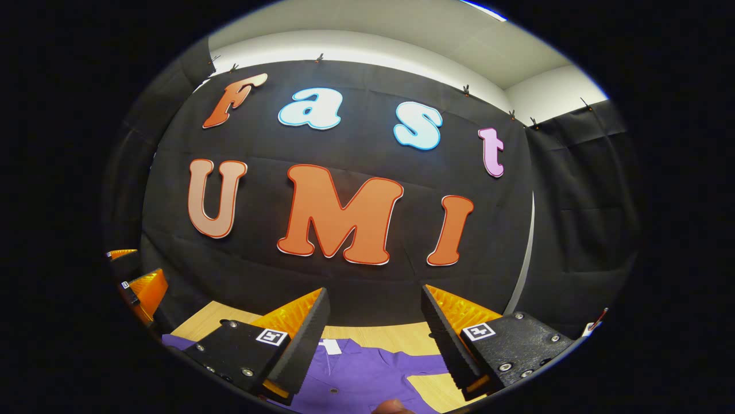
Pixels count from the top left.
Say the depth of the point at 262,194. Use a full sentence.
The scene depth at the point at 262,194 is 476 millimeters.
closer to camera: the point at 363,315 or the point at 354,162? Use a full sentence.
Of the point at 363,315 and the point at 354,162, the lower depth value goes to the point at 354,162.
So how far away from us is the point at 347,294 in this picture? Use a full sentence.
The camera's distance to the point at 347,294 comes out to 578 millimeters.
